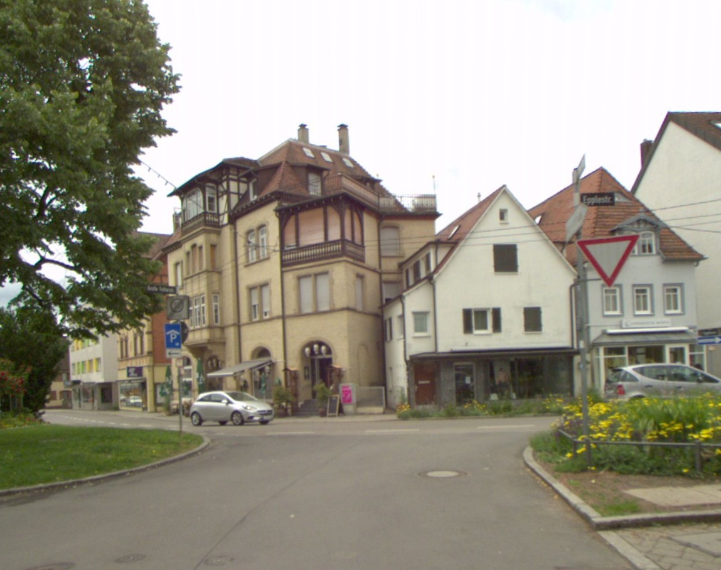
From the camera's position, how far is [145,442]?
1232 centimetres

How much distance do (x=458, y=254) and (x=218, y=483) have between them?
779 inches

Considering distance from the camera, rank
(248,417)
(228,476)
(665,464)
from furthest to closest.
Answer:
(248,417) → (228,476) → (665,464)

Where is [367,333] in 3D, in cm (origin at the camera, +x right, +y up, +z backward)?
(26, -258, -3013)

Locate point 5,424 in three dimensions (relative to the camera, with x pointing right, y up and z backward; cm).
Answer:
(-1368, -531, -2051)

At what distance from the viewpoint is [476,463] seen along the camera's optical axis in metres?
9.64

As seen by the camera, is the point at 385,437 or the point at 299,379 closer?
the point at 385,437

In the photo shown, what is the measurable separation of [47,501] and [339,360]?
20.8 m

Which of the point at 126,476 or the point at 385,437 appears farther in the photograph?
the point at 385,437

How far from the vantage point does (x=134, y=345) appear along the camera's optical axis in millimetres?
49347

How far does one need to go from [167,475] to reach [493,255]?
2041 cm

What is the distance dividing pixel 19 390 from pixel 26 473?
64.7 ft

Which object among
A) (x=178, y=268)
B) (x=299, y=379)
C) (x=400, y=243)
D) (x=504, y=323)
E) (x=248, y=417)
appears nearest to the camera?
(x=248, y=417)

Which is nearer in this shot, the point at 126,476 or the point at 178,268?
the point at 126,476

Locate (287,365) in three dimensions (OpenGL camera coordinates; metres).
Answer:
(-3.93, -4.26, -29.72)

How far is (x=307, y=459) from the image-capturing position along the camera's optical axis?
10877 millimetres

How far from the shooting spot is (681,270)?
94.0 ft

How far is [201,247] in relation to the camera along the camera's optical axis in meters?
34.8

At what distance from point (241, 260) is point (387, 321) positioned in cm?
967

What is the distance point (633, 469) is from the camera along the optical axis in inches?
286

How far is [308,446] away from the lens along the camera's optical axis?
1304 centimetres

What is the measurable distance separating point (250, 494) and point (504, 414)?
615 inches

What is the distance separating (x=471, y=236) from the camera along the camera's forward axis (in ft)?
88.9
